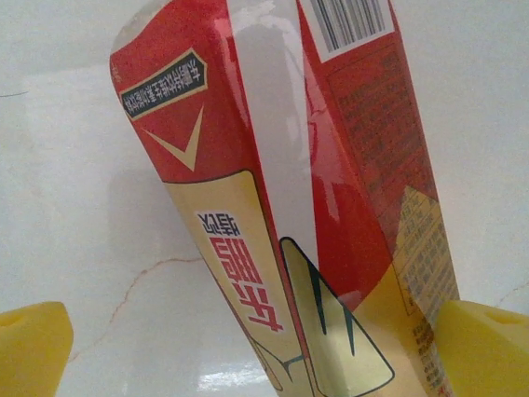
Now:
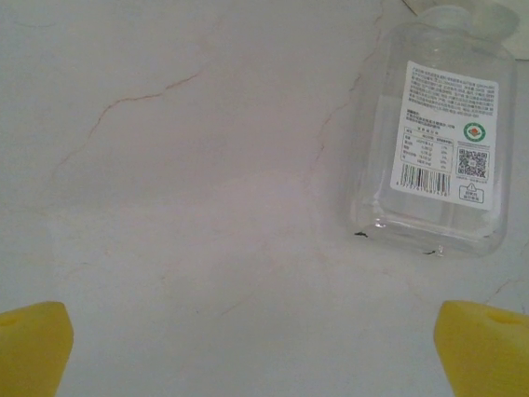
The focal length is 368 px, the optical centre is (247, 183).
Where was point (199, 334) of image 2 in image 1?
out of view
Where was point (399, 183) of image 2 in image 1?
out of view
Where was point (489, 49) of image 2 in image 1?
out of view
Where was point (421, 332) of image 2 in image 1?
out of view
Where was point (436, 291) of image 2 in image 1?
out of view
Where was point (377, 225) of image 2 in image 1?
out of view
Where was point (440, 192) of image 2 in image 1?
out of view
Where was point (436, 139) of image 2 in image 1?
out of view
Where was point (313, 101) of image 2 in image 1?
[482, 279]
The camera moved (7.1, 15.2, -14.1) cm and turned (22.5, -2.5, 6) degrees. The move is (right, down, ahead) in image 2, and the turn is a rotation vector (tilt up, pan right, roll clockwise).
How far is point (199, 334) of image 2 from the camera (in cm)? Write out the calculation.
In image 1: out of view, so can't triangulate
Depth by eye ≈ 23.4 cm
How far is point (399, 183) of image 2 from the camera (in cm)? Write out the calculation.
In image 1: out of view, so can't triangulate
Depth by eye ≈ 20.9 cm
